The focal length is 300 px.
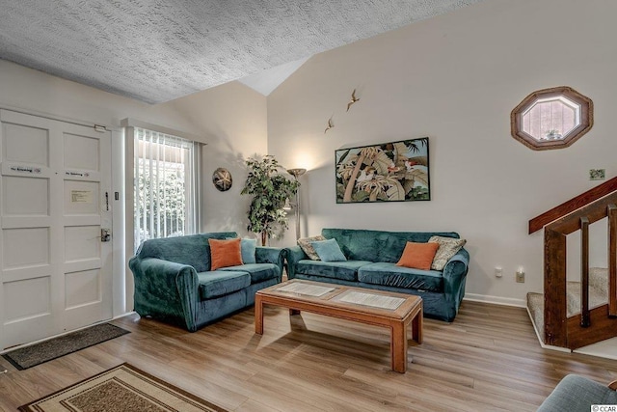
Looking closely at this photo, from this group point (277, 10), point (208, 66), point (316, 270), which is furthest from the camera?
point (316, 270)

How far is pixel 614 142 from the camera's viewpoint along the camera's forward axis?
3.06 metres

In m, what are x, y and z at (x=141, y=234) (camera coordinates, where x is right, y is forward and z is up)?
(-1.94, 3.48, -0.33)

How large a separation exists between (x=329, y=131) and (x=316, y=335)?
309 centimetres

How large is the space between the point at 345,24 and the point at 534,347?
2.86m

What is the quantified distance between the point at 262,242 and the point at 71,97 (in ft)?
9.64

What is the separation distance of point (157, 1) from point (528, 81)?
3764 mm

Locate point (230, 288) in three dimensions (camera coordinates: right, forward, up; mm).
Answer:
(-798, 3092, -852)

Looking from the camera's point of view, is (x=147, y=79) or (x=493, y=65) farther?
(x=493, y=65)

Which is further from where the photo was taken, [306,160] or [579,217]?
[306,160]

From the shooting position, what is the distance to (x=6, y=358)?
235cm

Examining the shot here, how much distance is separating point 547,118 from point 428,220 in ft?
5.61

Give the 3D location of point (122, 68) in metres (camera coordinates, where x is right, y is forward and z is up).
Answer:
(-1.63, 2.64, 1.21)

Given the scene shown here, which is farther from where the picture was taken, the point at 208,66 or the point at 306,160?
the point at 306,160

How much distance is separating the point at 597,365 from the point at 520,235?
1.61m

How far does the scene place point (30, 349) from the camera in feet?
8.17

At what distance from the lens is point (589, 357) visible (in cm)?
222

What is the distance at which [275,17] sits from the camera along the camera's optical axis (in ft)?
6.58

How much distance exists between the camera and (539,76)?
3357 millimetres

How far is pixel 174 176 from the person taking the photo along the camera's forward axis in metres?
3.85

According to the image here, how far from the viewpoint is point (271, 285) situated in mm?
3713

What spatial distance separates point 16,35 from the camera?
2127mm

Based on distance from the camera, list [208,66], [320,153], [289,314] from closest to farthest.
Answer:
[208,66], [289,314], [320,153]
